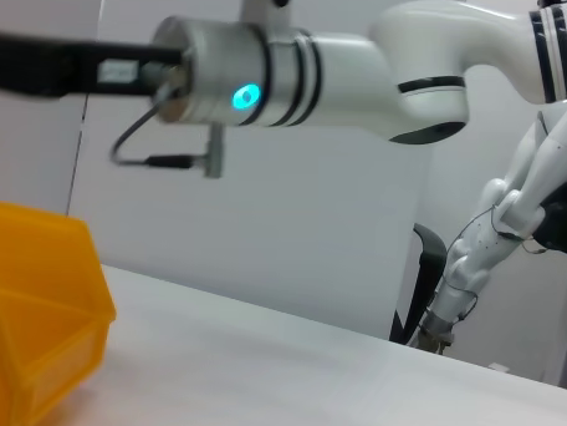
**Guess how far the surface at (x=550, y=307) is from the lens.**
about 259.1 cm

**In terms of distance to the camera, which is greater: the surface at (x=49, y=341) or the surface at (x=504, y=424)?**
the surface at (x=504, y=424)

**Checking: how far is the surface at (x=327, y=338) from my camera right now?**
about 78.4 cm

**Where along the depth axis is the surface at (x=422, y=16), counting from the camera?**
about 58.0 cm

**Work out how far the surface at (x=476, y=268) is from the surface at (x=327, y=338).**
about 125.4 cm

